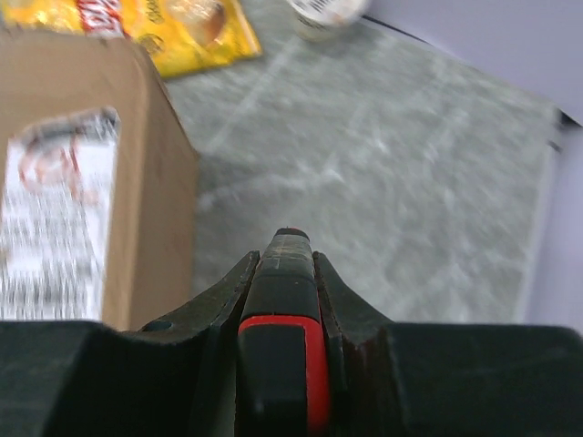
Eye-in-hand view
Does the red strip seen at column 316, row 375 lie beyond 3 centimetres of the camera? Answer yes or no. yes
How much is the distance from the spot at pixel column 498, row 38 to the spot at pixel column 434, row 134? Measure in centimetres. 13.5 centimetres
distance camera the spot at pixel column 332, row 154
Measure in centimetres. 40.5 centimetres
what depth is the spot at pixel column 409, row 185 at
Measure in centimetres. 41.2 centimetres
How far into the scene is the spot at pixel column 345, row 68, counting from the camera? Measure in centimetres. 42.5 centimetres
The spot at pixel column 427, row 147 or the spot at pixel column 83, row 146, farther from camera? the spot at pixel column 427, row 147
Give me the range from the camera to the spot at pixel column 434, row 134. Measure in centimetres. 42.6 centimetres
20 centimetres: is the spot at pixel column 498, row 38 farther than that from the camera? Answer yes or no. yes
